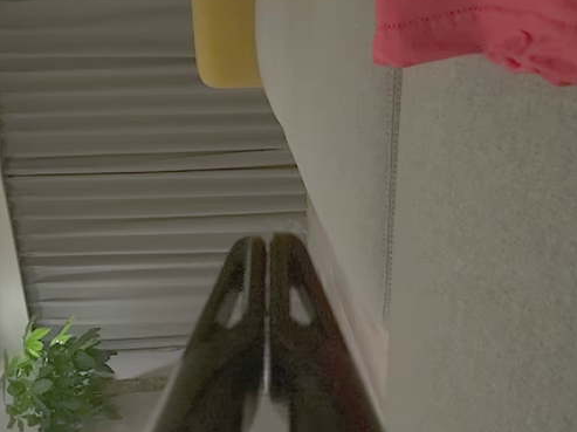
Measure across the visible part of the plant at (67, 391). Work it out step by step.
Physical size ≈ 56.9 cm
Edges: (6, 398), (105, 388)
Apparent size = sqrt((105 - 6)^2 + (398 - 388)^2) = 100 px
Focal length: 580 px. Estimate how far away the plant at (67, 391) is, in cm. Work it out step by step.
Distance = focal length * physical size / apparent size = 580 * 56.9 / 100 = 330.0 cm
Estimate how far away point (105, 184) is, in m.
3.912
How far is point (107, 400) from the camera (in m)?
3.620
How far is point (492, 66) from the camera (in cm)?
23.5
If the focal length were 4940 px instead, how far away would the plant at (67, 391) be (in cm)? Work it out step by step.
Distance = focal length * physical size / apparent size = 4940 * 56.9 / 100 = 2810.9 cm
